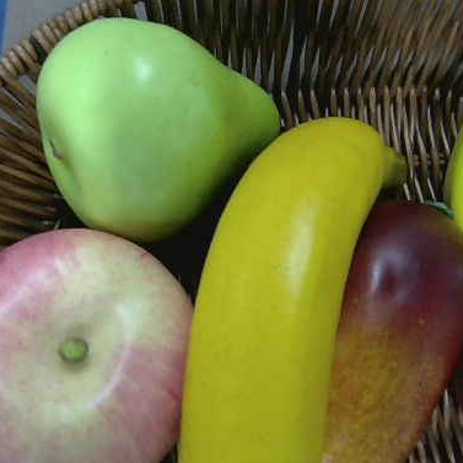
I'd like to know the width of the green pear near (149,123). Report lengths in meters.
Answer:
Probably around 0.067 m.
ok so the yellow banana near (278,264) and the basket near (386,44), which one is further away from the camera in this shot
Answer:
It would be the basket.
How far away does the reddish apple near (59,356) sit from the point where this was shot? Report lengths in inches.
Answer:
6.0 in, roughly.
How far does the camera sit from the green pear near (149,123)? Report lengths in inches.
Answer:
6.4 in or so.
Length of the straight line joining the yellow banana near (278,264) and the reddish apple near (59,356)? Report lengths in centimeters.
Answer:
They're about 6.4 cm apart.
